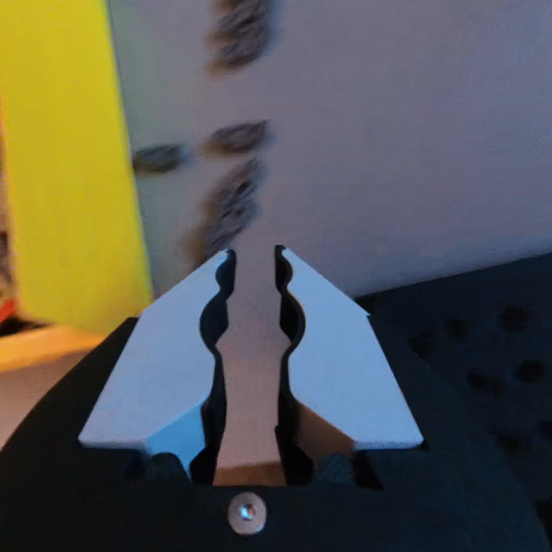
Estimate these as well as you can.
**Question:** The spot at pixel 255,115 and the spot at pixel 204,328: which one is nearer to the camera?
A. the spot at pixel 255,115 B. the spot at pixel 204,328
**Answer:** B

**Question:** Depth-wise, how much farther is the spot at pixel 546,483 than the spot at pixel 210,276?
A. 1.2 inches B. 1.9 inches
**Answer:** A

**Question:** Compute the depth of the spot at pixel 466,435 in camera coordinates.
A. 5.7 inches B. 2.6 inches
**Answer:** B

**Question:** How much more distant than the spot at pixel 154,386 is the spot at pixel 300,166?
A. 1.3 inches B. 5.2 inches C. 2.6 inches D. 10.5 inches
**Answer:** B

